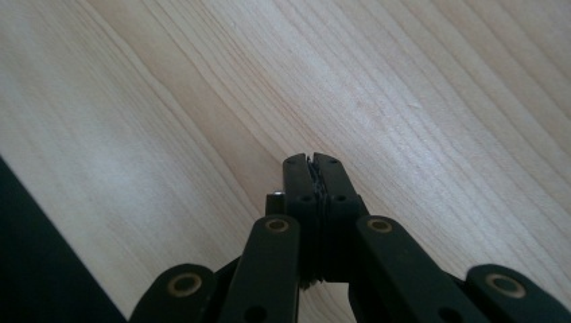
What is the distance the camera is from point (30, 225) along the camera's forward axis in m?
0.15

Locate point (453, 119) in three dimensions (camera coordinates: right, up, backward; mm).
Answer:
(76, 19, -132)

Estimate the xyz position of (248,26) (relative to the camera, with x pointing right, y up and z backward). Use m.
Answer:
(-0.017, 0.065, -0.140)

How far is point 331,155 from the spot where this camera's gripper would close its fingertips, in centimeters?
2.9

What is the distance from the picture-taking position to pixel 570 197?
0.13 m

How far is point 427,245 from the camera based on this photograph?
0.436ft

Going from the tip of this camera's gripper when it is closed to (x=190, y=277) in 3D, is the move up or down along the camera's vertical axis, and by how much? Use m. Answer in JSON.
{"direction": "down", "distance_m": 0.016}

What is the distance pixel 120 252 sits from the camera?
5.72 inches

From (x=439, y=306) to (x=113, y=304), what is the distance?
0.515 ft

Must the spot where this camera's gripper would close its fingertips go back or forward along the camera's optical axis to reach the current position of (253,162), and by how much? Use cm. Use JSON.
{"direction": "forward", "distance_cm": 2.7}

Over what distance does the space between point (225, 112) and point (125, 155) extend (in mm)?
55

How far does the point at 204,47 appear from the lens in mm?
142

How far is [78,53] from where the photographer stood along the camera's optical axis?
0.15 meters

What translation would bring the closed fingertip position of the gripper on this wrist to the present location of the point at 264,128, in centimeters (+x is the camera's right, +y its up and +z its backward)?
(-1.8, 2.2, -2.7)

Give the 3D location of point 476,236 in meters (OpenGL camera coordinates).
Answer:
(0.086, -0.034, -0.131)

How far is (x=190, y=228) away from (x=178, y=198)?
0.051ft

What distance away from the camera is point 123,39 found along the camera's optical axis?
14.5 centimetres

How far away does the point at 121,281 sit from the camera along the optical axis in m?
0.14

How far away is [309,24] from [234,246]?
11.1cm

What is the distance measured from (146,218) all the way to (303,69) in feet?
0.35

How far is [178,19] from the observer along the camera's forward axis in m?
0.14

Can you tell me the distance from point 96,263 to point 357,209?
0.14 m
